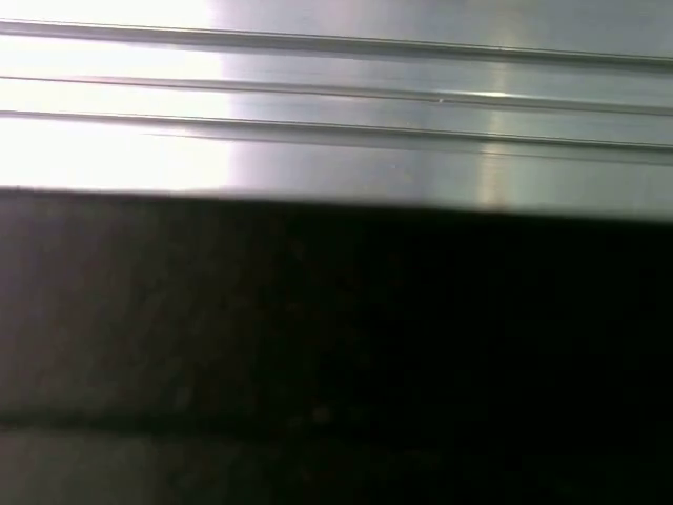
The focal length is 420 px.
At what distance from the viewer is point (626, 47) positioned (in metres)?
0.179

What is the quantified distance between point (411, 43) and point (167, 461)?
0.200 metres

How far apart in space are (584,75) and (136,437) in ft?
0.786

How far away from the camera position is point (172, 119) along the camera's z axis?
181mm

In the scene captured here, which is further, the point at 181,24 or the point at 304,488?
the point at 181,24

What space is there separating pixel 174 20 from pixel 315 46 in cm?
6.3

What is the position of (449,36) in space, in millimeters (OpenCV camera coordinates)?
(50, -97, 181)

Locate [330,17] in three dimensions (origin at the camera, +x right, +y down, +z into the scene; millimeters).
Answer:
(-2, -105, 181)

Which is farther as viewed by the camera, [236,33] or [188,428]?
[236,33]

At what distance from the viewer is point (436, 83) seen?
7.08 inches

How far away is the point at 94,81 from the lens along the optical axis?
181 millimetres

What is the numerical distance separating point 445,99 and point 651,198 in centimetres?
9.3

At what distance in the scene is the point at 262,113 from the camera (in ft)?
0.594

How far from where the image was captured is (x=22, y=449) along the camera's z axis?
0.163 metres

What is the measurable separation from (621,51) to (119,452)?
268 millimetres

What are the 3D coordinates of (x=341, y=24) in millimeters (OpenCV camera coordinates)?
(3, -102, 181)

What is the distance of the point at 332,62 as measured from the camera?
0.596ft

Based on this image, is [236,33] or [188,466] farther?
[236,33]

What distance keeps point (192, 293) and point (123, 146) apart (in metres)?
0.074

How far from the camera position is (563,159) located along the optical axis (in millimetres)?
172

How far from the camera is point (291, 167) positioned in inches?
6.93
